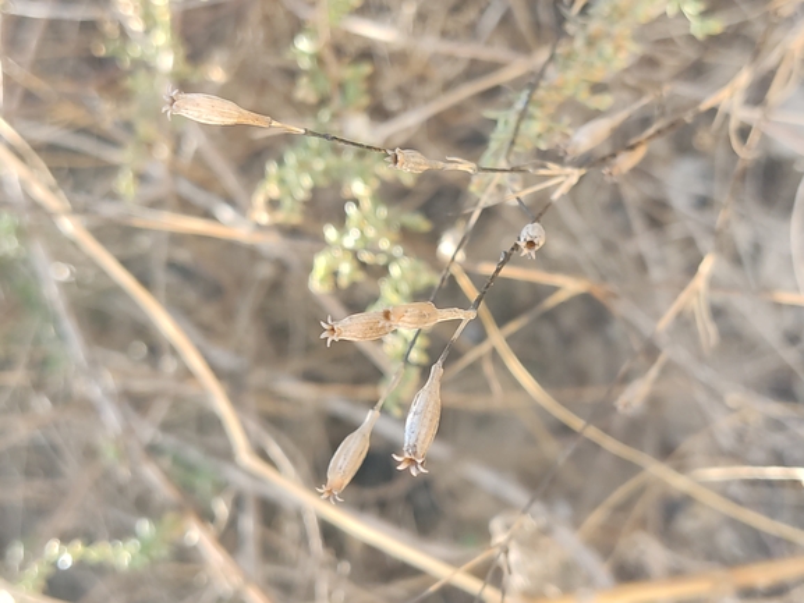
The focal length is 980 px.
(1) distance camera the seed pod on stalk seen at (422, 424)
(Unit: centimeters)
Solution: 13.7 centimetres
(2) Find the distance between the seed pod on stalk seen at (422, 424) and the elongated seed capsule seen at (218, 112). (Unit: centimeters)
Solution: 5.3 centimetres
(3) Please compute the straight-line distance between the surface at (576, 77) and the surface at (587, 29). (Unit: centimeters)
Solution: 1.0 centimetres
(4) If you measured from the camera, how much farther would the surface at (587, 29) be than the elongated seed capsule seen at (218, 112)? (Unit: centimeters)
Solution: 4.4 centimetres
